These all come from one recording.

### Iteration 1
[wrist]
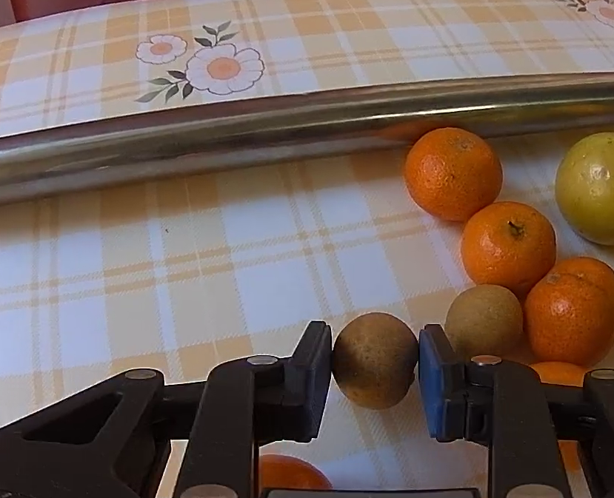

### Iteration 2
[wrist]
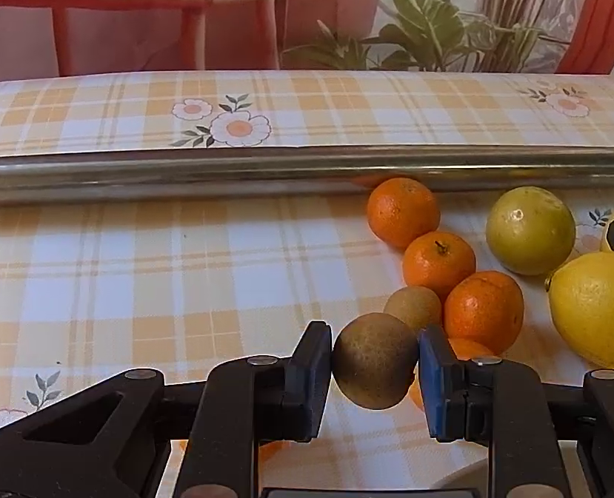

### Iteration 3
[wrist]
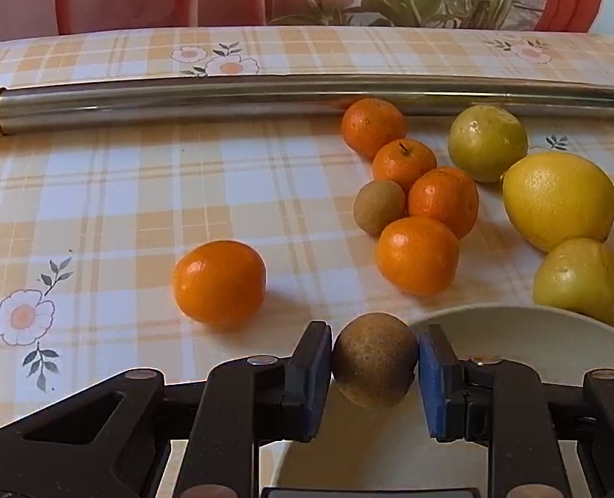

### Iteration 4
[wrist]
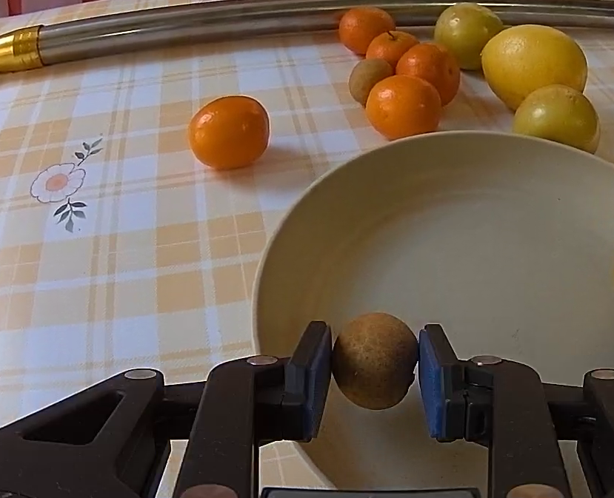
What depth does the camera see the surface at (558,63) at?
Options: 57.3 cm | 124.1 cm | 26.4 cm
26.4 cm
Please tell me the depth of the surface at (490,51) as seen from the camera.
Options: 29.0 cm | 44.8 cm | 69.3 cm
29.0 cm
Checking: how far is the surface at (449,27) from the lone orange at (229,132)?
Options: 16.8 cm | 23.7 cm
16.8 cm
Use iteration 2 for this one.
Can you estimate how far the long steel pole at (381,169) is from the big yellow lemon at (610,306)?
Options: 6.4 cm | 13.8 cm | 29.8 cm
13.8 cm
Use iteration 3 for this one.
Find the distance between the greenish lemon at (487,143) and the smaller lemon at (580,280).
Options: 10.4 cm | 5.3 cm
10.4 cm
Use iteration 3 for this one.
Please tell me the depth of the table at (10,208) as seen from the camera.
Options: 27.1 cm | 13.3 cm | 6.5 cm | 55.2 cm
27.1 cm
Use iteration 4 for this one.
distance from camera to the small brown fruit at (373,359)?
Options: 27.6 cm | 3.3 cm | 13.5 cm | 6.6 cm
13.5 cm
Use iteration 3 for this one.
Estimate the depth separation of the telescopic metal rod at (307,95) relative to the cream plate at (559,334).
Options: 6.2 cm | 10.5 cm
10.5 cm
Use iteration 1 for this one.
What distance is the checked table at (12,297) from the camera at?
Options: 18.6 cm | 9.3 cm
18.6 cm
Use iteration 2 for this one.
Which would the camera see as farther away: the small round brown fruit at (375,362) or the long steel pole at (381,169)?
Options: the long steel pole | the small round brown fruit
the long steel pole
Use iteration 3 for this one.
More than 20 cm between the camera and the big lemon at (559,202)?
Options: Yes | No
Yes
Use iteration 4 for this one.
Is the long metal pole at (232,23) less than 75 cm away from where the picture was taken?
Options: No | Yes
Yes
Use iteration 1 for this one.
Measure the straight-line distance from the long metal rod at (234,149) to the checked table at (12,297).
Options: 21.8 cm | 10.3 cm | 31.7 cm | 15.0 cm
10.3 cm
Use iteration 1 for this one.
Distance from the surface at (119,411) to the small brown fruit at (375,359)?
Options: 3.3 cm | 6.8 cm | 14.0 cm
6.8 cm
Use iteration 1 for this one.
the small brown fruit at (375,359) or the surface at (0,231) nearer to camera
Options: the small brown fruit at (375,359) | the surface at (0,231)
the small brown fruit at (375,359)
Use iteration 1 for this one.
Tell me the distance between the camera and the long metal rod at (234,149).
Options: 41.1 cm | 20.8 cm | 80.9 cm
20.8 cm
